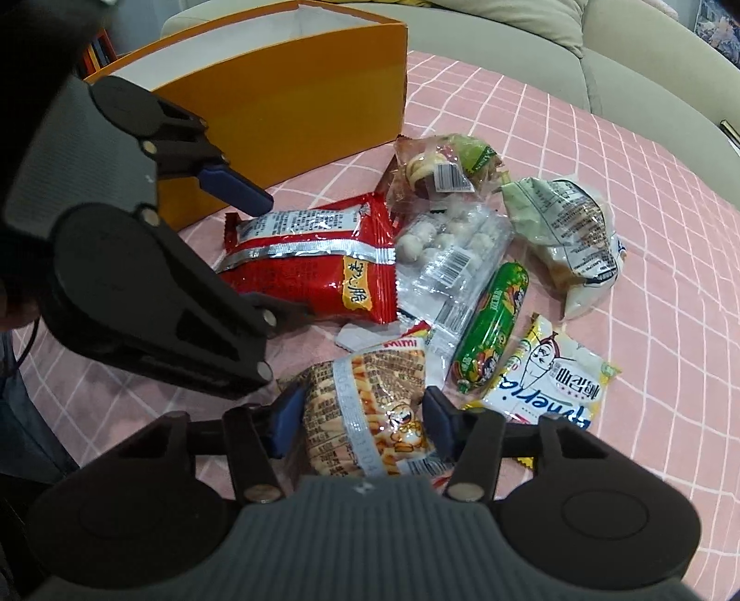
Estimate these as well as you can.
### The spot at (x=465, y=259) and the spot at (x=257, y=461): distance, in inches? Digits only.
6.4

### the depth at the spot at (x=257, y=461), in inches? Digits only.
2.6

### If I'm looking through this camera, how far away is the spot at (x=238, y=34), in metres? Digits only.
0.281

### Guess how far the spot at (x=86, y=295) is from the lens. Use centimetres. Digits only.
6.4

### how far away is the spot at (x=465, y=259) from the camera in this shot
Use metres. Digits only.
0.194

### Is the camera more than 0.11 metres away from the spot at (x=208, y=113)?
yep

